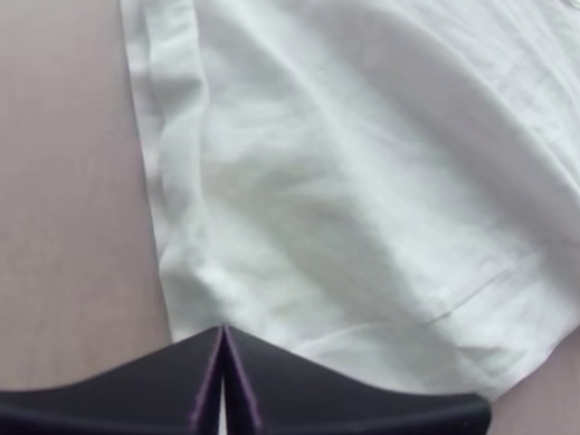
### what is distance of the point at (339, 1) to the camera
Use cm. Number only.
16.4

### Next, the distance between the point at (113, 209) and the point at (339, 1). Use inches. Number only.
5.5

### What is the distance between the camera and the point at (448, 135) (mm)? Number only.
172

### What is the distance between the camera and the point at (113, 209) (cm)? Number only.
11.7

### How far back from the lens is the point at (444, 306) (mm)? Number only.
146

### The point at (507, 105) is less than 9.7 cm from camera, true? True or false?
False.

